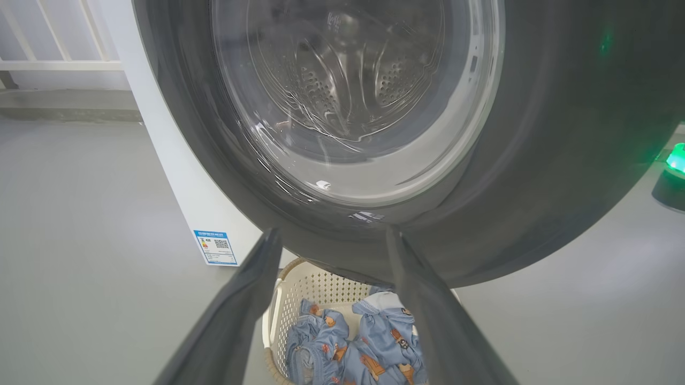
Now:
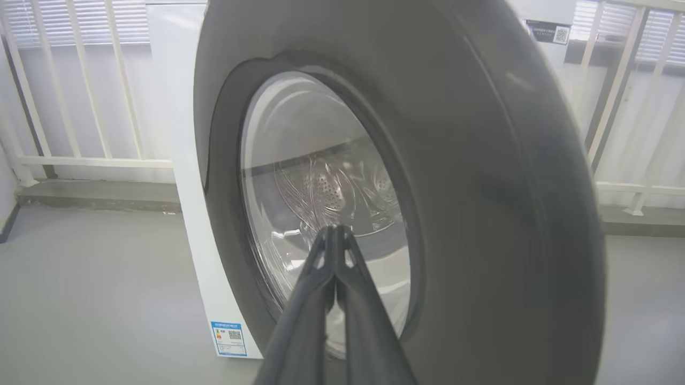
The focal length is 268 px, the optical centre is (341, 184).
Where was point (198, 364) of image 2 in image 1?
[188, 272]
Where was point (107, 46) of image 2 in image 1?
out of view
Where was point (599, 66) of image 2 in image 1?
out of view
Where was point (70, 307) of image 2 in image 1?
[49, 221]
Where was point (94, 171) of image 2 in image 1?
[56, 78]
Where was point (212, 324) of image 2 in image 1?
[195, 233]
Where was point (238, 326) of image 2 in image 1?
[224, 235]
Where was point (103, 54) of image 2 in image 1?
out of view
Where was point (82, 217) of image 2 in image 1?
[52, 130]
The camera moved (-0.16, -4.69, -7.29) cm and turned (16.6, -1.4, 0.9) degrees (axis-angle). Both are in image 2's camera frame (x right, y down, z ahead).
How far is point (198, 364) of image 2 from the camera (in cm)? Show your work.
In image 1: (188, 272)
Lens distortion: too large to triangulate
Depth ≈ 59.0 cm
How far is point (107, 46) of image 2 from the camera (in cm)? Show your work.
In image 1: out of view, so can't triangulate
Depth ≈ 99.9 cm
